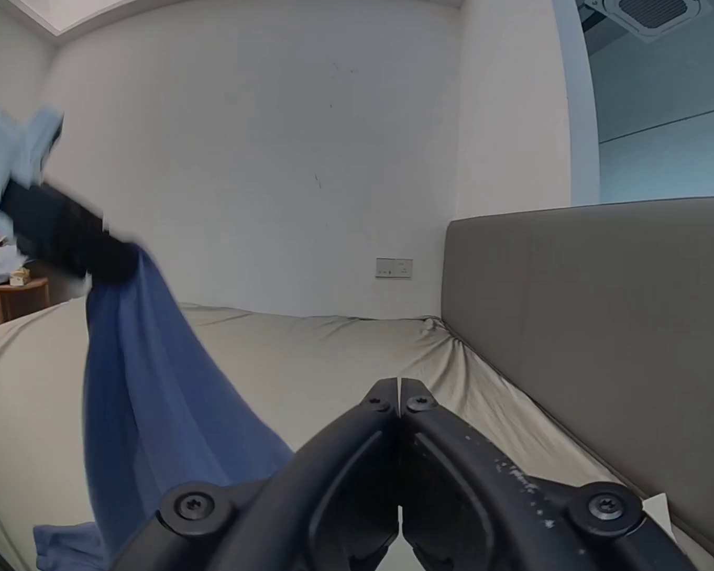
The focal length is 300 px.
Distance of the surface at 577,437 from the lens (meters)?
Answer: 0.450
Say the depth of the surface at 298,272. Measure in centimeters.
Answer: 142.7
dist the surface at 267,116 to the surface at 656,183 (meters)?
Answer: 3.945
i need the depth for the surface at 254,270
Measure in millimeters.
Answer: 1417
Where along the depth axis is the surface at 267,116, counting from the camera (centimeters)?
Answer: 129.0
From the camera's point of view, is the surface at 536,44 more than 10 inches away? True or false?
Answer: True.
